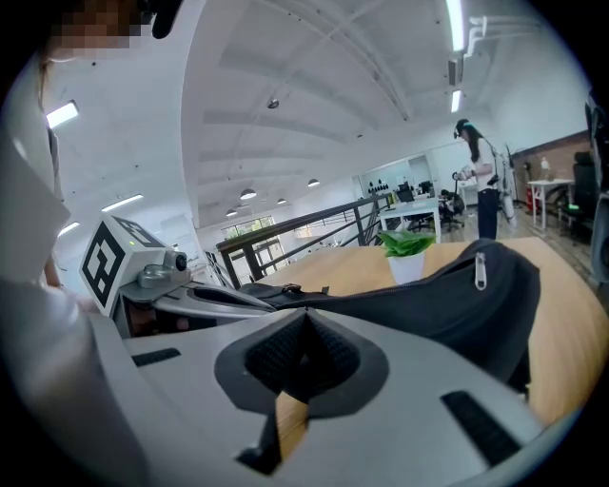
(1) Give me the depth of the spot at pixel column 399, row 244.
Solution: 33.4 cm.
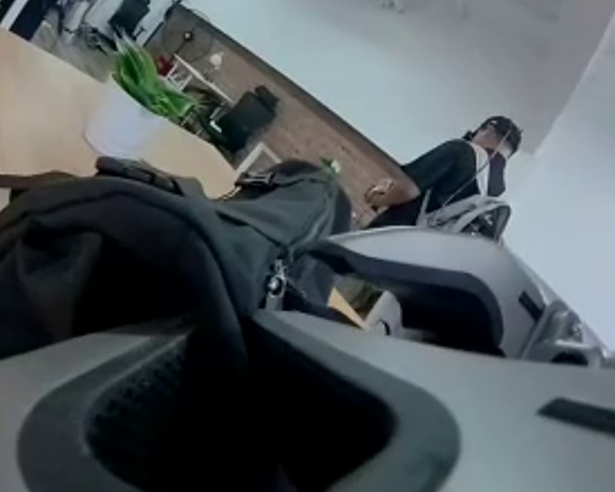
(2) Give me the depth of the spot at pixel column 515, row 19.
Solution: 259.5 cm.
